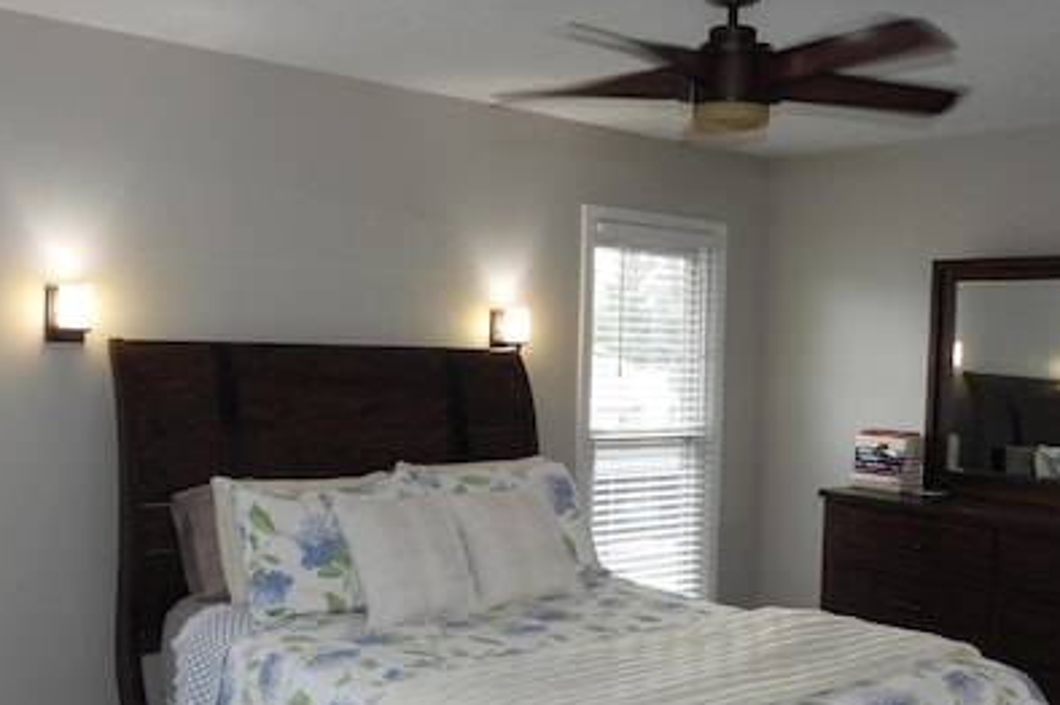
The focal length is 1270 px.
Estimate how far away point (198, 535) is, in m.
4.059
